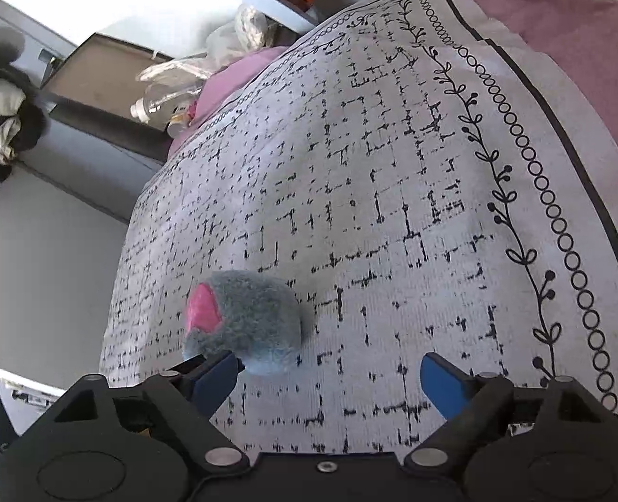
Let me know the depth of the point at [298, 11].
24.3 inches
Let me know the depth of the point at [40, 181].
53.2 inches
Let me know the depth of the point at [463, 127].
9.0 inches
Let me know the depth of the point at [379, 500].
1.7 inches
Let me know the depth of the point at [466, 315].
7.1 inches
